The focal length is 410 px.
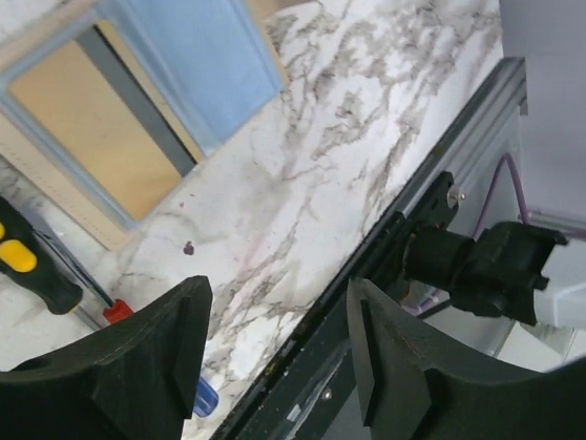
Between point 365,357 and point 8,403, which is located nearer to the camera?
point 8,403

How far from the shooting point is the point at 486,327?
2.496 feet

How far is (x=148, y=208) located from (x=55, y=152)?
0.054 meters

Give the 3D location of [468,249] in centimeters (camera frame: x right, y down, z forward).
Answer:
(17.7, 3.0, 40.9)

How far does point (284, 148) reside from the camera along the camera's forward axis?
0.303 meters

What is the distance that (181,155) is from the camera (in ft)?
0.771

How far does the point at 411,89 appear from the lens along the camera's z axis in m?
0.397

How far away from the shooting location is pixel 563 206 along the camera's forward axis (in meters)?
0.675

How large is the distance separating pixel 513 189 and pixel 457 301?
0.336 metres

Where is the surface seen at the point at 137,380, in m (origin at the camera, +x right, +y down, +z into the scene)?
(-0.031, 0.032, 0.081)

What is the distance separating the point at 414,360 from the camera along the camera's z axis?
0.073 m

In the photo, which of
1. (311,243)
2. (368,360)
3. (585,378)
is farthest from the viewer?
(311,243)

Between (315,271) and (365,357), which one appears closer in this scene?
(365,357)

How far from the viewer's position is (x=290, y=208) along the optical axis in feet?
1.059

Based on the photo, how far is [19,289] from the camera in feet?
0.666

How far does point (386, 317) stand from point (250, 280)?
22.1 centimetres

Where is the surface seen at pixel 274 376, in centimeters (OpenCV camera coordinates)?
(-1.7, 14.2, 36.8)

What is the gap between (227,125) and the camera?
254 mm

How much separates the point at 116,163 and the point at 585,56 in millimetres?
554

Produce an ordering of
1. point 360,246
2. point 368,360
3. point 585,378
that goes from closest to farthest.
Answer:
point 585,378, point 368,360, point 360,246

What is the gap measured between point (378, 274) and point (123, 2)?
32.6 centimetres

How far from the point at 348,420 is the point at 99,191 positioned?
0.396 m

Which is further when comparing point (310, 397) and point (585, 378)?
point (310, 397)
